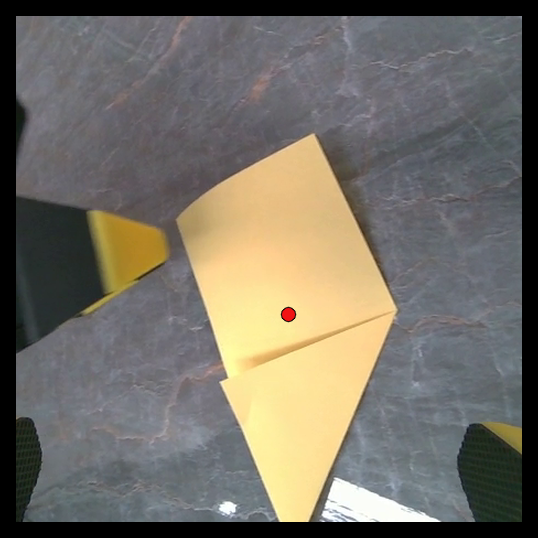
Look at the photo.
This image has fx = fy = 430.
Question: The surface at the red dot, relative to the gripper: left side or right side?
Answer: right

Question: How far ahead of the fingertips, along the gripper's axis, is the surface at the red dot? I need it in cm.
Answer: 13.4 centimeters

